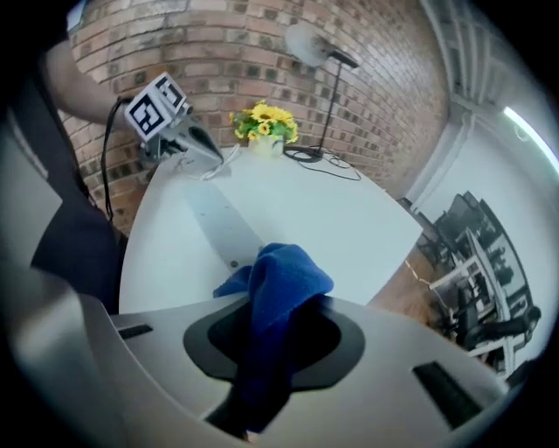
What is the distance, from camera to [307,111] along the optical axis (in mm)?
473

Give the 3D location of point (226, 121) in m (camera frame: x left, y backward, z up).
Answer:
(0.184, -0.389, 0.366)

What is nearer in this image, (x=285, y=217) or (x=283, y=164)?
(x=285, y=217)

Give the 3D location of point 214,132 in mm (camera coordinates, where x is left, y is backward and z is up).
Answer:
(232, -401, 330)

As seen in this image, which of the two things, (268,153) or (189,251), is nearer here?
(189,251)

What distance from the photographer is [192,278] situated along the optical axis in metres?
0.145

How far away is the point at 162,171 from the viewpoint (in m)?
0.293

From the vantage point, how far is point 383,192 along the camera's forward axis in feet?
1.530

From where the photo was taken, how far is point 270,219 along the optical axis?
0.240m

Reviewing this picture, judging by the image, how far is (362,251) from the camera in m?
0.227

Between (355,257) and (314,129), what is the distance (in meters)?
0.617

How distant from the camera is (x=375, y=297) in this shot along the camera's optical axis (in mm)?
166

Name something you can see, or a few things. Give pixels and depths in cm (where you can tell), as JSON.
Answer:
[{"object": "cloth", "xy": [281, 278]}, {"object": "power strip", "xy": [218, 223], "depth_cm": 21.2}]

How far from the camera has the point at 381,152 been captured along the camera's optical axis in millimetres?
892

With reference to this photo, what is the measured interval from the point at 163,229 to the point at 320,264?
262 mm

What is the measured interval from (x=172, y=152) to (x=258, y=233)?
0.715ft

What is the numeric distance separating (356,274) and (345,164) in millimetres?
585

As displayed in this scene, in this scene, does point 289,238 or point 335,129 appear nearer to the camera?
point 289,238
